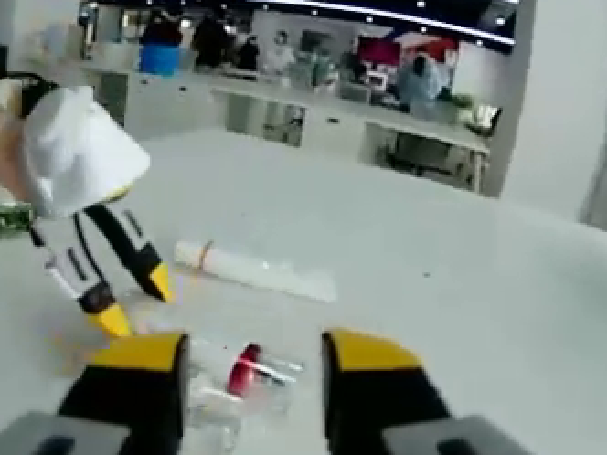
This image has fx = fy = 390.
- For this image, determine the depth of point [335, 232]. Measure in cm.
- 60.2 centimetres, roughly.
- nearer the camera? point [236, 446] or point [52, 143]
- Point [52, 143], I think.
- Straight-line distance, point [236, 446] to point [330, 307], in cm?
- ~20.6 centimetres
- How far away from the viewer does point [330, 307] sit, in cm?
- Point [330, 307] sits about 41.5 centimetres away.
